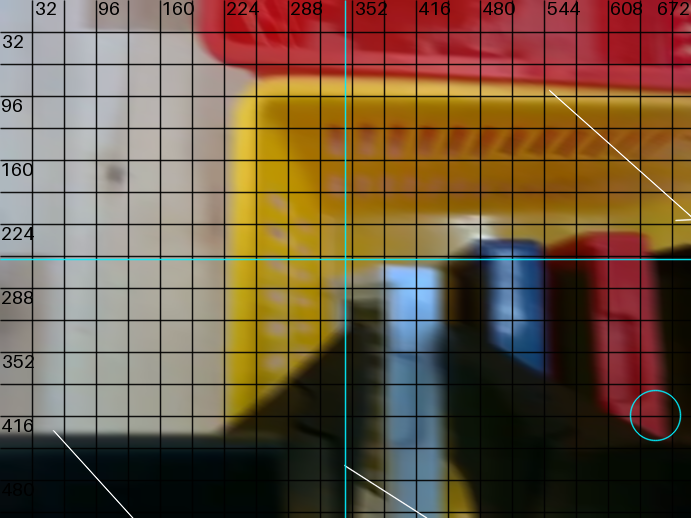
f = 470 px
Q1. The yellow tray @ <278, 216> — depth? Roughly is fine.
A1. Approximately 11 cm.

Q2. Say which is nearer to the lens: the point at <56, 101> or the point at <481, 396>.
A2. The point at <481, 396>.

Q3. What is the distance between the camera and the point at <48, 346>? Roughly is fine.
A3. Approximately 14 cm.

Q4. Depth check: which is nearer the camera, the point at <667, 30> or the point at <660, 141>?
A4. The point at <660, 141>.

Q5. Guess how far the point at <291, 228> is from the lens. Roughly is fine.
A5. Approximately 12 cm.

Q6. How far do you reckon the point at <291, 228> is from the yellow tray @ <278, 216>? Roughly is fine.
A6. Approximately 1 cm.

